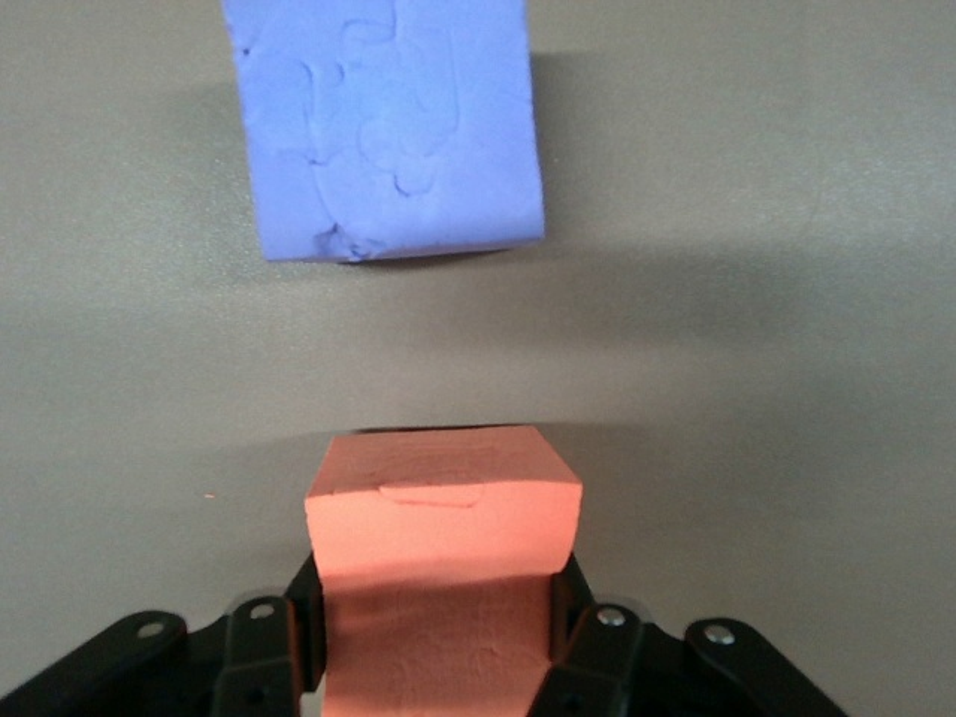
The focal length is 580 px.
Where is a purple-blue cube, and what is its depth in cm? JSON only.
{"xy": [387, 129], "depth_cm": 11.9}
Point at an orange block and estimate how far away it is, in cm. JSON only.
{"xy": [441, 508], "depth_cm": 13.1}
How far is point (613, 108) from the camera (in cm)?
17.4
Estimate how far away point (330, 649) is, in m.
0.14
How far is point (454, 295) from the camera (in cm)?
18.3
